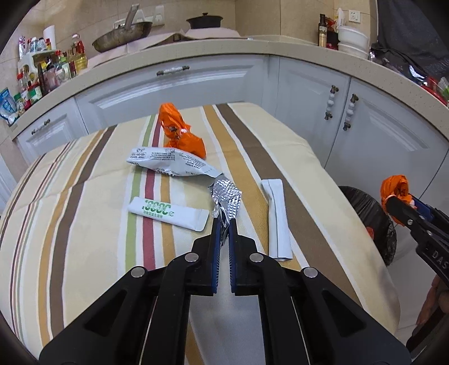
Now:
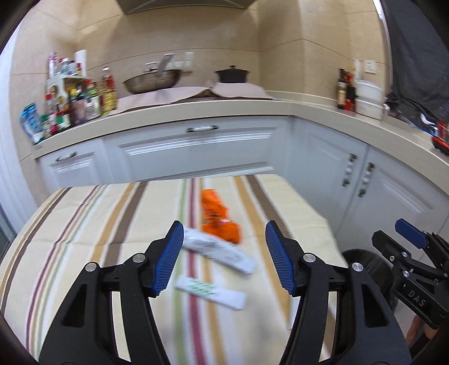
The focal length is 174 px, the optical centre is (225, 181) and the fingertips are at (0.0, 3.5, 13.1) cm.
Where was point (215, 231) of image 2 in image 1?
[175, 145]
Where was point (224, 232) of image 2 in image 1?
[186, 145]
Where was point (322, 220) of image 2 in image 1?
[303, 140]
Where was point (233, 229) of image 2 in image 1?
[195, 142]
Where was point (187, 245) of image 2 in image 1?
[144, 163]
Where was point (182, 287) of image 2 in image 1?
[135, 210]
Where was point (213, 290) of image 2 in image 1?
[167, 209]
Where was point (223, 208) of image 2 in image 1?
[185, 123]
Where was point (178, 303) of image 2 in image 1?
[131, 227]
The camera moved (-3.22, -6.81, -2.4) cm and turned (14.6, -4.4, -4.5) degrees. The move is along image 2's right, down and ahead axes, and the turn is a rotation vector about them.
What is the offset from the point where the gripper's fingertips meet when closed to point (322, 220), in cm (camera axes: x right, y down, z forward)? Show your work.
In image 1: (303, 140)
Lens distortion: too large to triangulate
Depth by eye ≈ 29.9 cm
Right of the camera ≈ 19.3 cm
Down from the camera ≈ 7.8 cm
Offset = (right, down, depth) − fingertips = (19.3, 7.8, 29.9) − (0.0, 3.5, 13.1) = (19.3, 4.3, 16.8) cm
Between the fingers? no
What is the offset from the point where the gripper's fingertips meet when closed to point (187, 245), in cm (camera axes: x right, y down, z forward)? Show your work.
In image 1: (144, 163)
Lens distortion: too large to triangulate
Depth by eye ≈ 23.4 cm
Right of the camera ≈ -5.5 cm
Down from the camera ≈ 9.2 cm
Offset = (right, down, depth) − fingertips = (-5.5, 9.2, 23.4) − (0.0, 3.5, 13.1) = (-5.5, 5.7, 10.3) cm
Between the fingers? no
